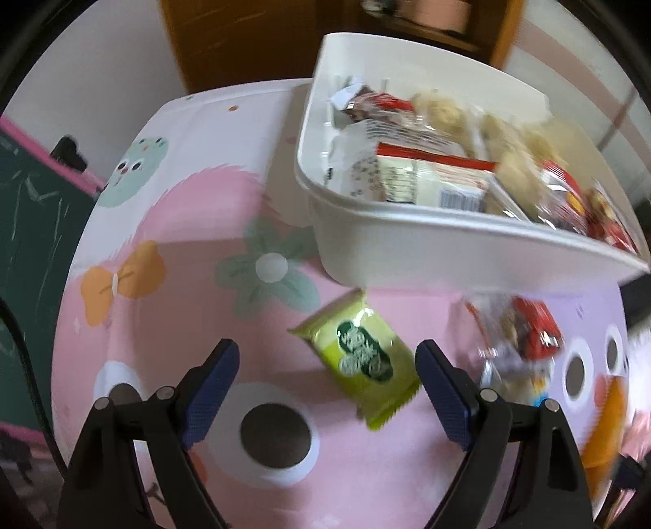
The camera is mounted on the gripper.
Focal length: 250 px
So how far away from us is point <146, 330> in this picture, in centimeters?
~14.0 cm.
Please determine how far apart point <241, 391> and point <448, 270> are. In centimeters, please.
~12.9 cm.
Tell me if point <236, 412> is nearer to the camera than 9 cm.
No.
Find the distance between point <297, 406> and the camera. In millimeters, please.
~125 mm.
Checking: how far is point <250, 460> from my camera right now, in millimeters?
~111 mm.
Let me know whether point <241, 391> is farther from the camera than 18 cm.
No.
